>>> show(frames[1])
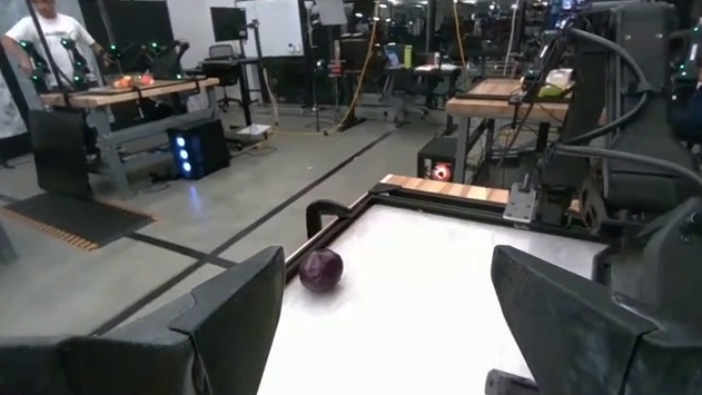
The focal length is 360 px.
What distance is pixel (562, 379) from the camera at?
About 0.07 m
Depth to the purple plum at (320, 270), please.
About 0.53 m
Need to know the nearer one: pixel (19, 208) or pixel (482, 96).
Pixel (482, 96)
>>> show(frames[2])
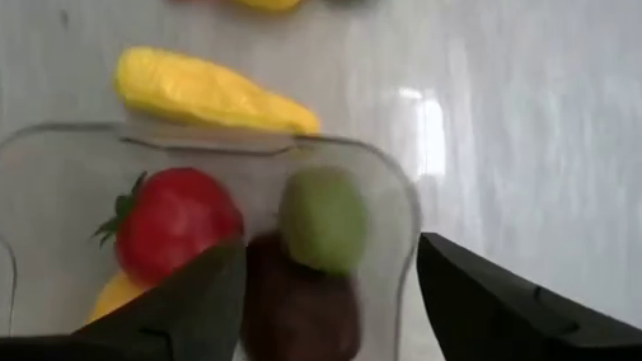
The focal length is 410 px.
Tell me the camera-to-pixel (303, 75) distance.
About 0.26 m
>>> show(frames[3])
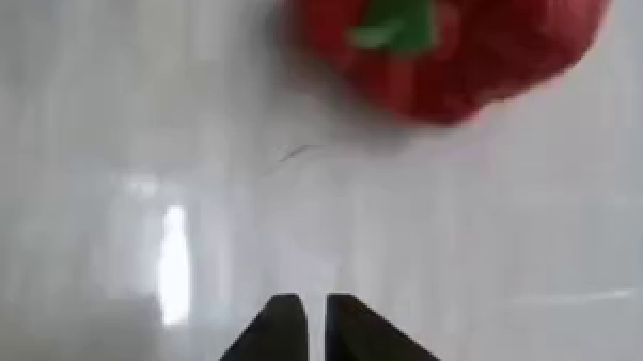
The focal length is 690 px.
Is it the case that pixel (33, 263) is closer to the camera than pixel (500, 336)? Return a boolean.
True
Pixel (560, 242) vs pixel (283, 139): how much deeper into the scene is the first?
About 0.03 m
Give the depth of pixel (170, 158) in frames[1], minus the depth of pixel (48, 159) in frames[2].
3.27 m
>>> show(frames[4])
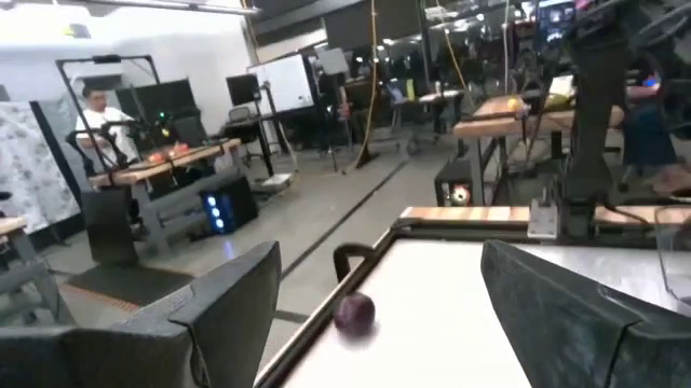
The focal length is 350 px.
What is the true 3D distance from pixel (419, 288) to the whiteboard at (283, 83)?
About 5.13 m
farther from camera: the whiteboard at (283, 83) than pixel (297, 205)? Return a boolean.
True
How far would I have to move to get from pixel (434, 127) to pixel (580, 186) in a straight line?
About 4.52 m
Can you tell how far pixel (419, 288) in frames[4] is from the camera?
About 0.63 m
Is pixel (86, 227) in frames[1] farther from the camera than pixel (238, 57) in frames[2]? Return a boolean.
True
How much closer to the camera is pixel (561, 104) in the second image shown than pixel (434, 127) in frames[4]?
4.68 m
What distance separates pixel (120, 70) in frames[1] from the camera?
About 3.45 m
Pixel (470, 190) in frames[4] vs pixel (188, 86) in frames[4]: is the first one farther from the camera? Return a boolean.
False
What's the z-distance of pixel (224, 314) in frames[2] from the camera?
About 0.08 m
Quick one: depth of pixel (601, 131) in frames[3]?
About 0.24 m
